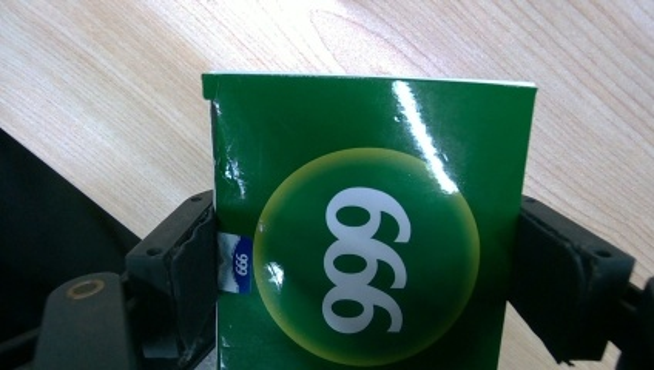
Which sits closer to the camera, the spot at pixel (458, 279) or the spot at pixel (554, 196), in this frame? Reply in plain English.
Depth-wise, of the spot at pixel (458, 279) and the spot at pixel (554, 196), the nearer is the spot at pixel (458, 279).
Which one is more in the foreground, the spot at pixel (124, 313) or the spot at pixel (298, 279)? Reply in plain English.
Comparing the spot at pixel (124, 313) with the spot at pixel (298, 279), the nearer to the camera is the spot at pixel (124, 313).
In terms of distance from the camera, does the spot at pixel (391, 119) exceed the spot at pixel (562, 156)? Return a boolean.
false
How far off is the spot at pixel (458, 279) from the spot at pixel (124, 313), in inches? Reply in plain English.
Measured point to point, the spot at pixel (124, 313) and the spot at pixel (458, 279) are 2.7 inches apart.
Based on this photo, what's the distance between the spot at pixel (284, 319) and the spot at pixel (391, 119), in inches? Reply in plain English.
The estimated distance from the spot at pixel (391, 119) to the spot at pixel (284, 319) is 2.1 inches.
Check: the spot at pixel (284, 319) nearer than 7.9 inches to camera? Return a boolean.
true
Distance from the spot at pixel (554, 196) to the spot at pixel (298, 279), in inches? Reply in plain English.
The direct distance between the spot at pixel (298, 279) and the spot at pixel (554, 196) works out to 5.3 inches.
